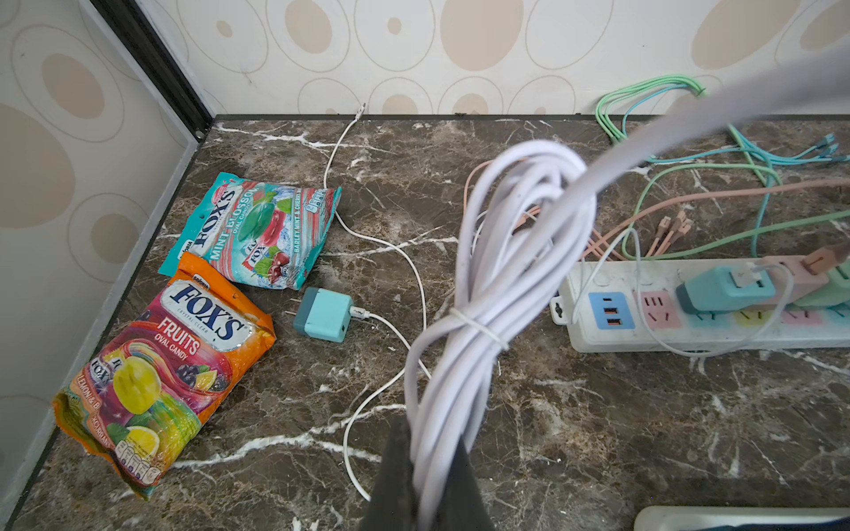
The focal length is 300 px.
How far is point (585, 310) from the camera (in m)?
0.272
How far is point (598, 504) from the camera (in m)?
0.232
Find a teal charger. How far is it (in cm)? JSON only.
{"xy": [323, 316], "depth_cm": 27.6}
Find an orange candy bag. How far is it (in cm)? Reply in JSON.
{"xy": [140, 401], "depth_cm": 24.3}
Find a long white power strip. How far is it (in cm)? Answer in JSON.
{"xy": [606, 328], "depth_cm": 26.4}
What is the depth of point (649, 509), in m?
0.226
